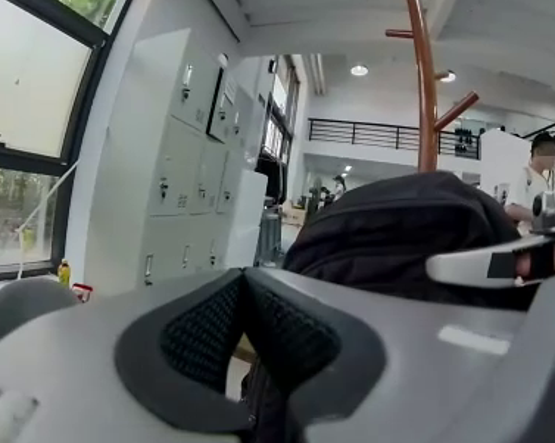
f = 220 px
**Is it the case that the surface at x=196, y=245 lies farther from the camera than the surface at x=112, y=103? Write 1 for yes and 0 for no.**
1

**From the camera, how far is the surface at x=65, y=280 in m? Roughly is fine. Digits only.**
0.9

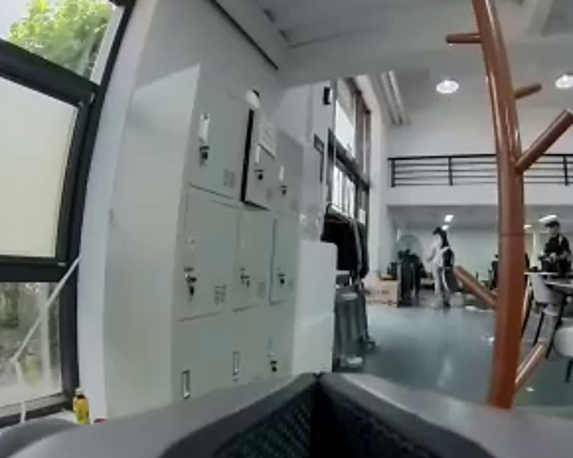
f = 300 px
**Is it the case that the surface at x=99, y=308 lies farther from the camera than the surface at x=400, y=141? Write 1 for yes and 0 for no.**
0

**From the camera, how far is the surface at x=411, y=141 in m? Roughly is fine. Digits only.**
5.4

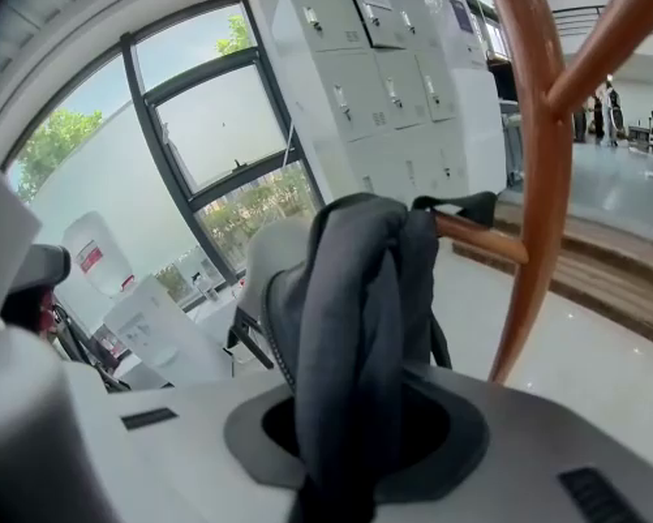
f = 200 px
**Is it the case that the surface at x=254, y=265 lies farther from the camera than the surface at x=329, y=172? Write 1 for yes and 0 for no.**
0

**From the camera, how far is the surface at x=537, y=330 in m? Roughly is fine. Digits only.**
0.6

